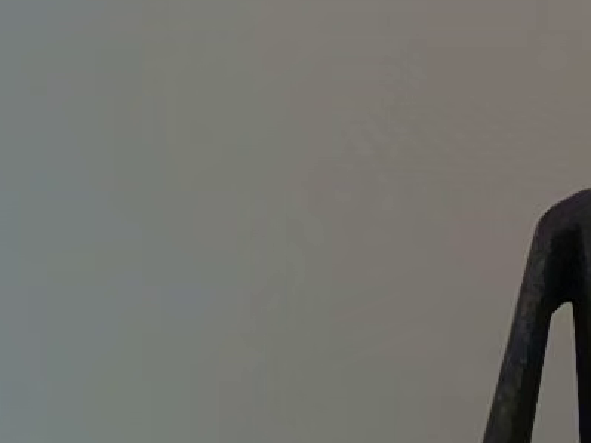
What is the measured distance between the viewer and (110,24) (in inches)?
21.28

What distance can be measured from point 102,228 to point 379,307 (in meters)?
0.177

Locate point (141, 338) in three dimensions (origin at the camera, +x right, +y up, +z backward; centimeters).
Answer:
(-9.9, -8.1, -68.9)

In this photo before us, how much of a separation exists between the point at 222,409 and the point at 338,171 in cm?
23.8

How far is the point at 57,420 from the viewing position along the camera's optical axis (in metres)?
0.760

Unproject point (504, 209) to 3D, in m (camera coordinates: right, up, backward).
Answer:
(0.125, 0.006, -0.565)

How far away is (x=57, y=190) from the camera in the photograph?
0.619 metres

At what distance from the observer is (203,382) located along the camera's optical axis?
2.322ft

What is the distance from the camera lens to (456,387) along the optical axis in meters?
0.668

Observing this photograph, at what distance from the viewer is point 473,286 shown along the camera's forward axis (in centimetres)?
60.8

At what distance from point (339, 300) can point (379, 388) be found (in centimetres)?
8.8

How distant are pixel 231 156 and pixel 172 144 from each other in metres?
0.033

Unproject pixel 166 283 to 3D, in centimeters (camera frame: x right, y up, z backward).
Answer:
(-7.8, -4.2, -65.3)

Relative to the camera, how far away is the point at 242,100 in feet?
1.818

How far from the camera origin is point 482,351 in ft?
2.103

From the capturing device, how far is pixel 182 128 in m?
0.573
